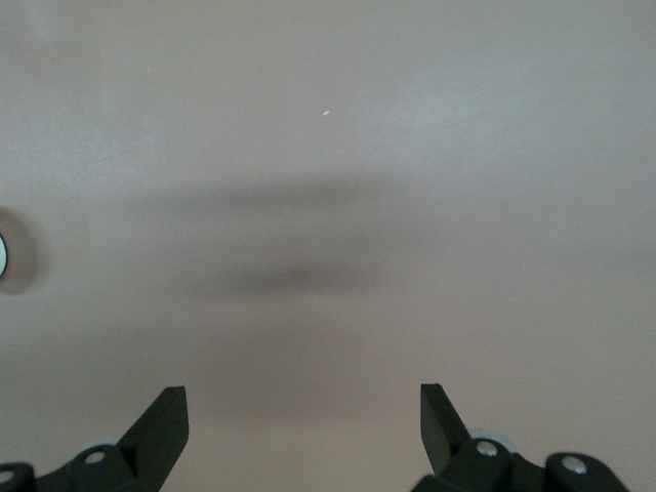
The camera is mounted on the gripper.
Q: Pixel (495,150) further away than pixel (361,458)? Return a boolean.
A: False
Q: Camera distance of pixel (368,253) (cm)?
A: 46.0
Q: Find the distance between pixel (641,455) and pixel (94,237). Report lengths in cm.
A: 72.2
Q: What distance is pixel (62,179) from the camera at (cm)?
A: 49.6
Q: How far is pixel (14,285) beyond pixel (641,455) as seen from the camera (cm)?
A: 7.3
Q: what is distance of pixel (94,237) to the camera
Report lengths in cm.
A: 50.8
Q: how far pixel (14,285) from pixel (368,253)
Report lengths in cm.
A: 48.7
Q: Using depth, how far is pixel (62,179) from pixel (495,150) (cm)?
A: 51.9
